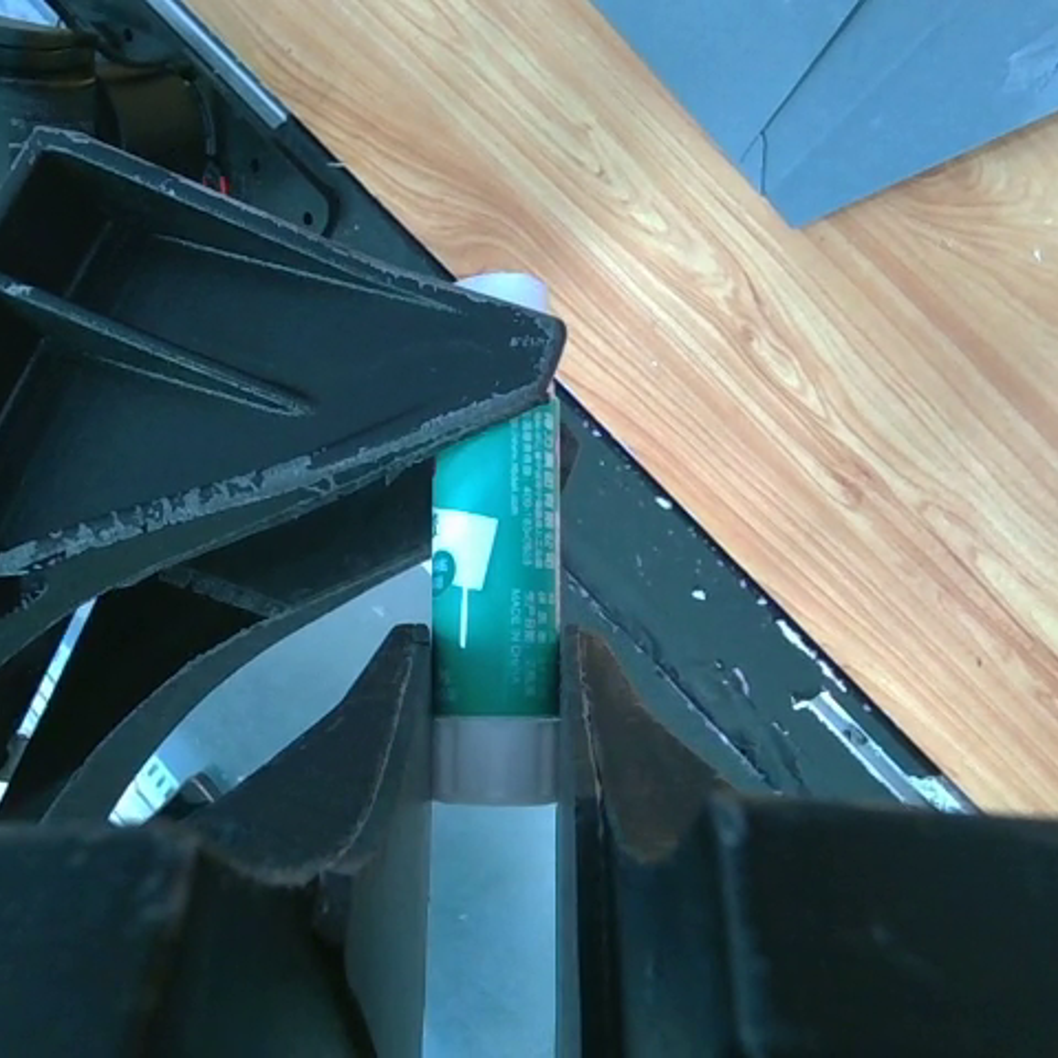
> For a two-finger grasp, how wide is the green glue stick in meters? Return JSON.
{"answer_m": 0.018}
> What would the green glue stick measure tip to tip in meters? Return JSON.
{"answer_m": 0.052}
